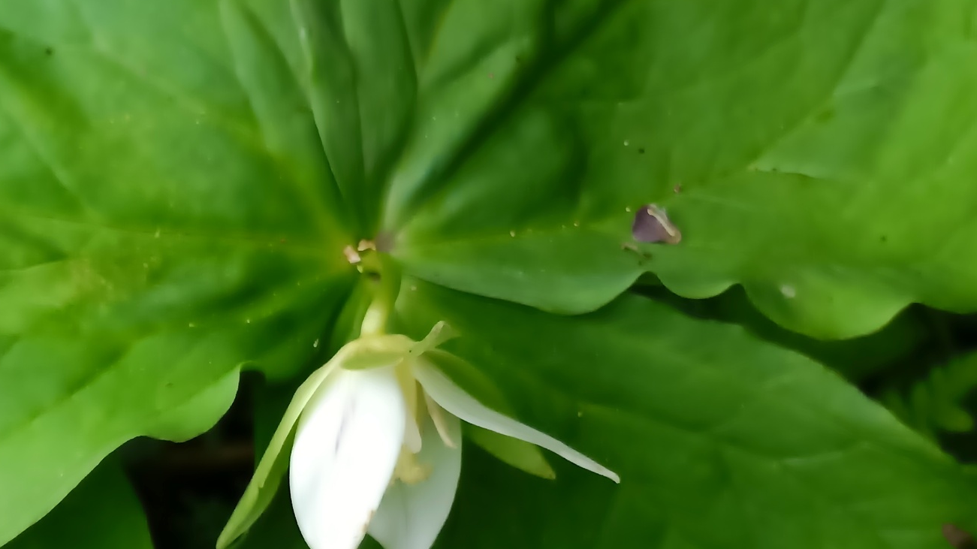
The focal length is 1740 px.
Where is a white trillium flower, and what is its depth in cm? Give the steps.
Location: (381, 453)
Endpoints: (221, 535), (494, 410)
Apparent size = √((494 - 221)² + (535 - 410)²) = 300 px
Physical size ≈ 3.4 cm
Distance = focal length · physical size / apparent size = 1740 · 3.4 / 300 = 19.7 cm
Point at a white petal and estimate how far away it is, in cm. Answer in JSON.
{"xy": [345, 463], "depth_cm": 19.3}
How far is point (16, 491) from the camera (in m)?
0.207
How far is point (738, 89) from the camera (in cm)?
23.1
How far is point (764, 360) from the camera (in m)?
0.230
